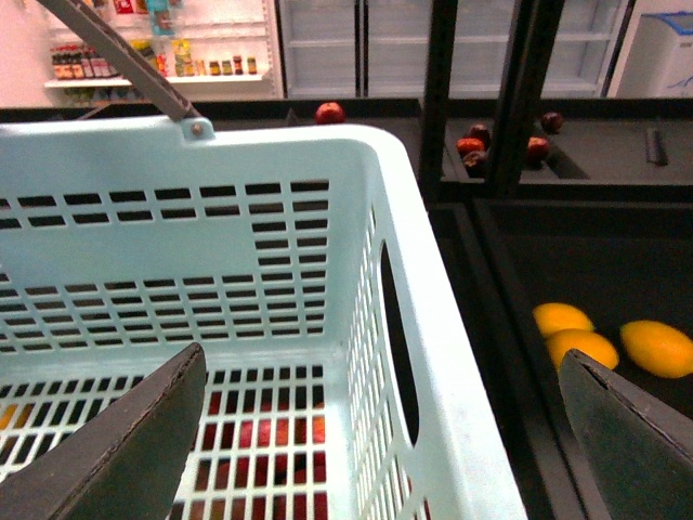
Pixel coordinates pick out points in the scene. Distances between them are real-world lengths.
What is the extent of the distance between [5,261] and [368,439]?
26.3cm

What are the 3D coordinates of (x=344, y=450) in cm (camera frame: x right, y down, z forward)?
(-0.1, 13.2, 30.8)

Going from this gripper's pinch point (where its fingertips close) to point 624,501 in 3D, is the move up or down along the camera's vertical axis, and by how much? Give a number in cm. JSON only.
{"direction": "down", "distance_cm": 2.2}

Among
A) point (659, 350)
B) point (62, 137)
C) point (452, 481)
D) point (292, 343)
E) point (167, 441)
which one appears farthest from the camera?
point (659, 350)

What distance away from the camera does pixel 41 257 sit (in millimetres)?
285

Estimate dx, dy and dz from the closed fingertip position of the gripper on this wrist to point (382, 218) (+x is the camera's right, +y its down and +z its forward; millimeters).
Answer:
(10, -46, 120)

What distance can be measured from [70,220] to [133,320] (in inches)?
3.63

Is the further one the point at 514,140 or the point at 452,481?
the point at 514,140

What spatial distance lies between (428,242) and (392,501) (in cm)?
11.5

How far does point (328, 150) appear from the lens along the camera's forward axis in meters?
0.26

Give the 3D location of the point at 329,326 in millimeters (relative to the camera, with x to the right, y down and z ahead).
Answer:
(-14, 50, 351)

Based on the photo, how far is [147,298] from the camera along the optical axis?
12.44 inches

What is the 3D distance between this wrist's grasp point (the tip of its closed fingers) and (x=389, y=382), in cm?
10.3

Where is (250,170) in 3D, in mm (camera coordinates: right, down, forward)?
(-60, -59, 267)

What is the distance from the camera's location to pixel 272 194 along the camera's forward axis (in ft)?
0.89

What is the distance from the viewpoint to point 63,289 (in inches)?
12.00

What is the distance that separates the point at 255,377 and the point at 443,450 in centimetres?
25.0

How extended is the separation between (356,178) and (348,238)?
45 mm

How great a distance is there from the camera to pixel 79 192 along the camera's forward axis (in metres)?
0.27

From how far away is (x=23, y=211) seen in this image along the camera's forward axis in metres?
0.27

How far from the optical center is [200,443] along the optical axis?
0.31 metres

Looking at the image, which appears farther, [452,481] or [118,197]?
[118,197]

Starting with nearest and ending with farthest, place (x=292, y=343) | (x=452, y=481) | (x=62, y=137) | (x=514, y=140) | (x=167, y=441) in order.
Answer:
(x=167, y=441) < (x=452, y=481) < (x=62, y=137) < (x=292, y=343) < (x=514, y=140)

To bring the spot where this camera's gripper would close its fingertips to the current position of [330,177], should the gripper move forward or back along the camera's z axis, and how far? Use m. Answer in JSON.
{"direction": "forward", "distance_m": 0.169}

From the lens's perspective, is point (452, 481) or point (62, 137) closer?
point (452, 481)

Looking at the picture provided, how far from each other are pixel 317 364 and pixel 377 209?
17.4cm

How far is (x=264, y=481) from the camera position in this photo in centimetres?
29.5
